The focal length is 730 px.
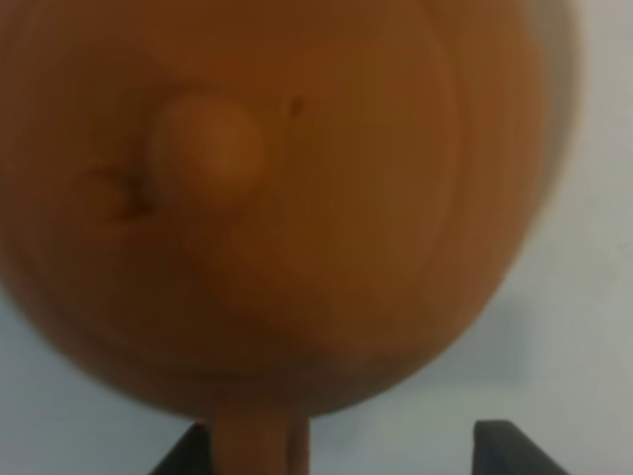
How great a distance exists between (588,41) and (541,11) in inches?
0.45

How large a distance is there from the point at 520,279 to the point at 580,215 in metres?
0.019

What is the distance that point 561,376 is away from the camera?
0.551 feet

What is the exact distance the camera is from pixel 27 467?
7.46 inches

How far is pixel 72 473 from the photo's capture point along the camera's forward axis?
189mm

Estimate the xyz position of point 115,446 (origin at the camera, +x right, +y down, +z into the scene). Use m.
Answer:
(-0.051, 0.053, 0.185)

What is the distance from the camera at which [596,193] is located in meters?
0.156

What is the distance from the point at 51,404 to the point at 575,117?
0.140 metres

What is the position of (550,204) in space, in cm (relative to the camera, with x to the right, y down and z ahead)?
(5.0, -0.7, 15.7)

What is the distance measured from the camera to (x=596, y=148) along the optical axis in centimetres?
15.3

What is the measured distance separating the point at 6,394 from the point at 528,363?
5.01 inches

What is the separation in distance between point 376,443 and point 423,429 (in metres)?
0.012

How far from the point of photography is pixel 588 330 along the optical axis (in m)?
0.164

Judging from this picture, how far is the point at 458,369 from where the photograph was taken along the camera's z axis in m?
0.171

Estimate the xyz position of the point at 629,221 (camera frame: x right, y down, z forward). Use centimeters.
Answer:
(6.7, -0.3, 15.7)

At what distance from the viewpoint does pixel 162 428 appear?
0.182 metres

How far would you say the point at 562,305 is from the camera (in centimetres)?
16.3

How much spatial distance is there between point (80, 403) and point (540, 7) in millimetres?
139
